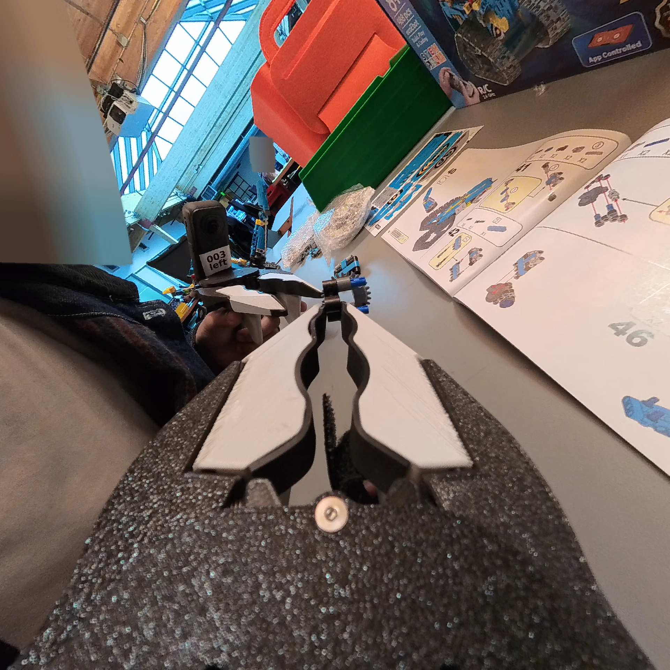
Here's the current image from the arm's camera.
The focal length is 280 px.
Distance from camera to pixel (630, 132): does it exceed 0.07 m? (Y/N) Y
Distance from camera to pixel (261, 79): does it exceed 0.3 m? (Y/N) Y
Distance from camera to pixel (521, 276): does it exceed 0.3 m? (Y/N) N
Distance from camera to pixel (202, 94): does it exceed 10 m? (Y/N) N
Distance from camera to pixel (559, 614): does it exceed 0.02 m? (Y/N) Y
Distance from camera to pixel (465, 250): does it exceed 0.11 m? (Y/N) Y
